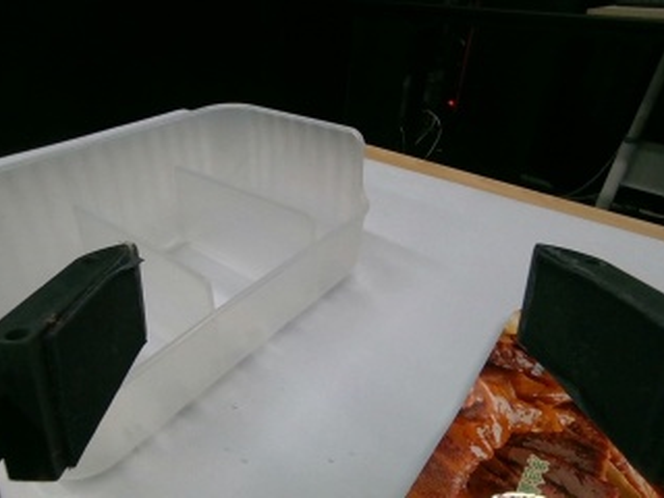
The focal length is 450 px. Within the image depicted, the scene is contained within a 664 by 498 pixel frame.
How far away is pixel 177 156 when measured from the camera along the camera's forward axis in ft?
0.996

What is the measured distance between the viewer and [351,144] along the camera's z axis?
0.928 feet

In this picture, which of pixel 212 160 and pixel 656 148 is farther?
pixel 656 148

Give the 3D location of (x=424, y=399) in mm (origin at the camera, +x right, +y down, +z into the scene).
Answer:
(45, 74, 227)

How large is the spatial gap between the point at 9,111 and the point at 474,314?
3.978ft

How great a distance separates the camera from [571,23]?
0.896 metres

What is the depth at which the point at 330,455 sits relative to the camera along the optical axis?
19.8 cm

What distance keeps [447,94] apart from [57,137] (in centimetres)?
147.9

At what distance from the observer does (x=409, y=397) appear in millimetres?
227

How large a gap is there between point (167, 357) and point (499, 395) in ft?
0.505

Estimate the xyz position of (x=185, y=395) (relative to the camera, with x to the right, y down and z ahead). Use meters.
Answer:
(-0.068, 0.068, 0.204)

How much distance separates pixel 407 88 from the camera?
5.528ft

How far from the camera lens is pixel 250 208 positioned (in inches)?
11.08

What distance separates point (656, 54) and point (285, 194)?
1.458 metres

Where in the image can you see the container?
(164, 239)

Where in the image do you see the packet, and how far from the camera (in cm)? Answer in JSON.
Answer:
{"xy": [538, 436], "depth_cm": 19.9}

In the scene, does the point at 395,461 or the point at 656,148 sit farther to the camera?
the point at 656,148

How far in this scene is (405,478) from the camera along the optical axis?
0.192 m

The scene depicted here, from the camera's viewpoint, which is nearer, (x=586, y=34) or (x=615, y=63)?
(x=586, y=34)
